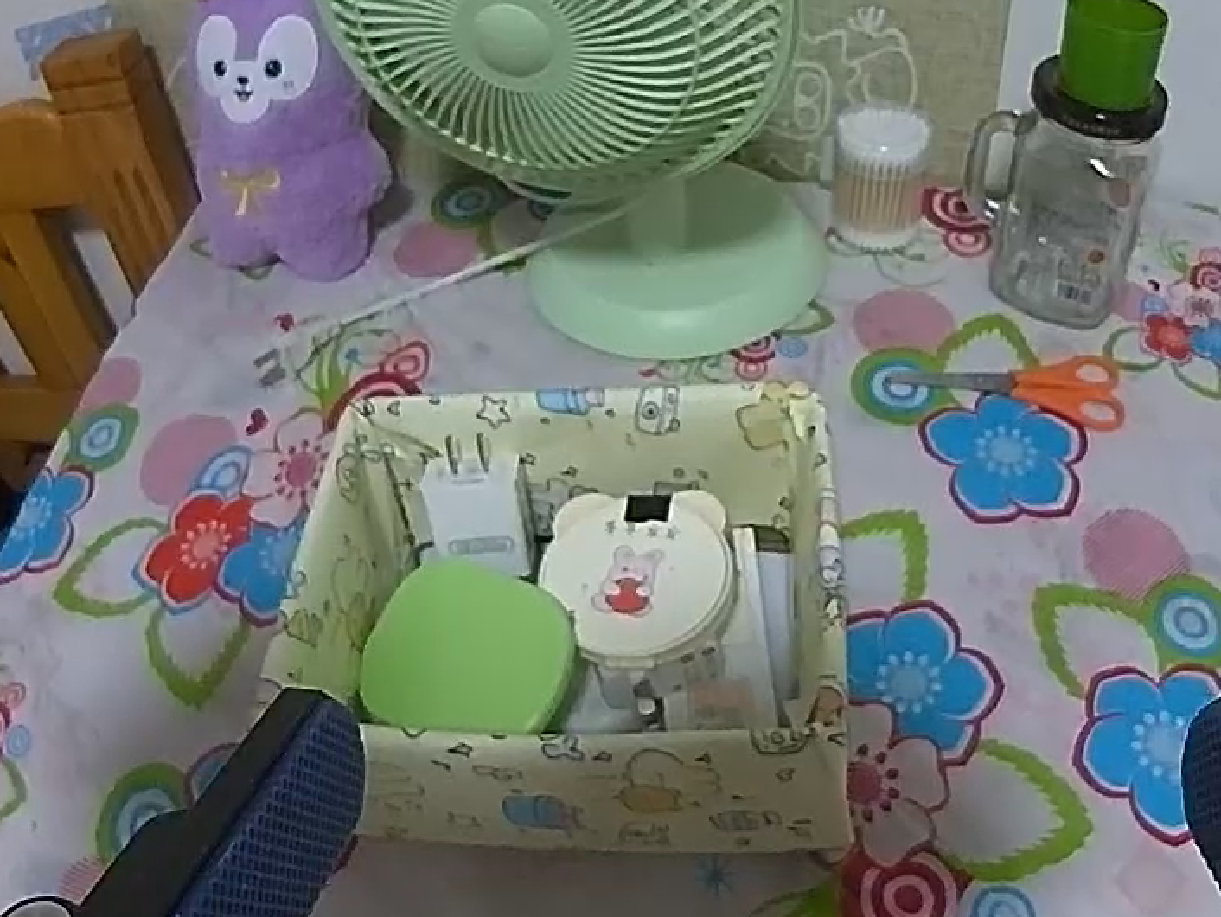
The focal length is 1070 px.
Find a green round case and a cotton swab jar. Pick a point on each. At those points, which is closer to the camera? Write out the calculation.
Green round case: at (467, 658), depth ≈ 37.1 cm
Cotton swab jar: at (882, 166), depth ≈ 59.5 cm
Depths: 37.1 < 59.5
Closer: green round case
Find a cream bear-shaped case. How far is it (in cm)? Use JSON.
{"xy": [637, 585], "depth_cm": 39.1}
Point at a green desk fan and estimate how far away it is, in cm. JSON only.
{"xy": [552, 9], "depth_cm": 38.2}
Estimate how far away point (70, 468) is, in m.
0.51
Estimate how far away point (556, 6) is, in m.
0.38
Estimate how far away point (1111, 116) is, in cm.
49.9
